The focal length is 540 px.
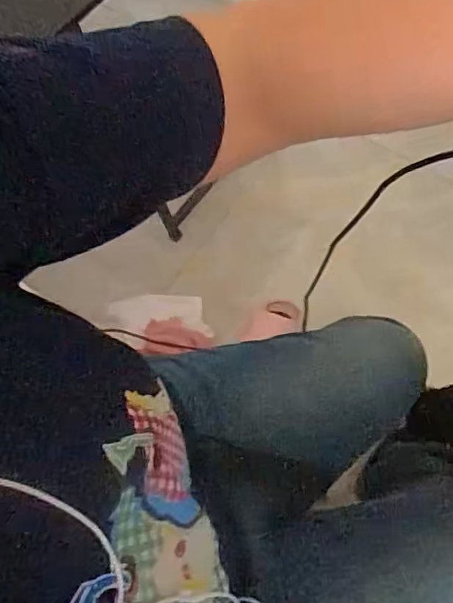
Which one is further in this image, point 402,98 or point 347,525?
point 347,525

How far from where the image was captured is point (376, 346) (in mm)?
722

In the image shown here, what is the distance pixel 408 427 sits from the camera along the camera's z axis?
2.172ft

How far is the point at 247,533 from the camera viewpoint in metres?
0.561

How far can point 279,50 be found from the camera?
0.926ft

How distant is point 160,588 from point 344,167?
1024 millimetres

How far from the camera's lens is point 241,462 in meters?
0.611

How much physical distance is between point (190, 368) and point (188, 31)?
44.6cm

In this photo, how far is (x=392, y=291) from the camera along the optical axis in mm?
1247

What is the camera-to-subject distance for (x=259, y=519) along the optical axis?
574 mm

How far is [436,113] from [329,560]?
1.469 ft

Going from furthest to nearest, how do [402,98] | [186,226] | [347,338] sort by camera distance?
[186,226] > [347,338] > [402,98]

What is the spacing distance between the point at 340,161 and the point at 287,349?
0.621 metres

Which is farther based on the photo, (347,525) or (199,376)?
(199,376)

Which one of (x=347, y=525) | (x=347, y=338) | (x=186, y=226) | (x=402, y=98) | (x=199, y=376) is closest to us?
(x=402, y=98)

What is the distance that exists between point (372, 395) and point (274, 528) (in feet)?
0.673

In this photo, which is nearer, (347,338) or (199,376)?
(199,376)

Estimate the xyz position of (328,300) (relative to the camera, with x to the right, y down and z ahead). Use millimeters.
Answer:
(234, -5, 1226)

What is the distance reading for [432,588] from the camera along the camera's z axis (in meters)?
0.553

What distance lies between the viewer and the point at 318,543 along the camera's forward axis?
567mm

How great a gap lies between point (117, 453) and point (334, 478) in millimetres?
391

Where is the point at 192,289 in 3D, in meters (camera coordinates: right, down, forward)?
(-0.073, -0.032, 1.278)

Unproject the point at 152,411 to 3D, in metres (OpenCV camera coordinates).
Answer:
(-0.042, 0.064, 0.341)
